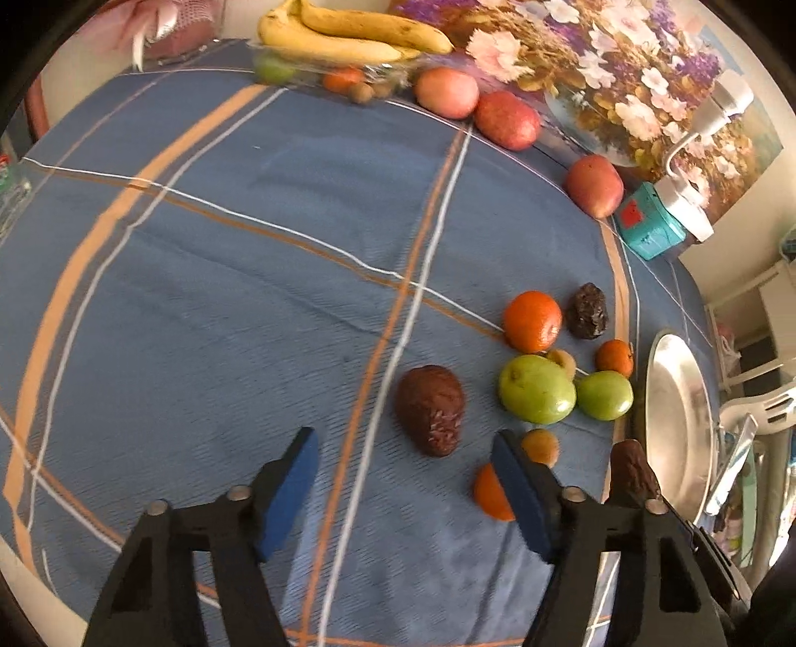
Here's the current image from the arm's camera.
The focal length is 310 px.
[request] Grasp planning: width of the dried fruit located at x=429, y=396? A rough figure will do.
[reply] 0.03 metres
[request] Which is further into the scene, the orange located at x=532, y=317 or the dried fruit located at x=429, y=396?
[reply] the orange
